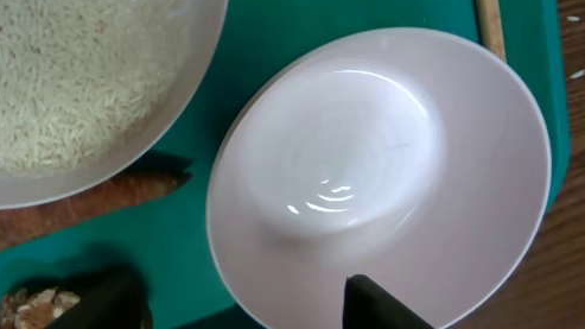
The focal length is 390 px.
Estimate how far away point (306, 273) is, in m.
0.171
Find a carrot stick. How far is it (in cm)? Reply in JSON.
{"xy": [19, 221], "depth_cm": 15.1}
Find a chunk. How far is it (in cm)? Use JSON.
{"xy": [40, 310], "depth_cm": 17.0}
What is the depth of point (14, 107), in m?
0.152
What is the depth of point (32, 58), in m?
0.145
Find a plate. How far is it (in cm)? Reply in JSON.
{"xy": [31, 58], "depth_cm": 14.5}
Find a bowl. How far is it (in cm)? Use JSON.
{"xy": [380, 183], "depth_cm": 17.6}
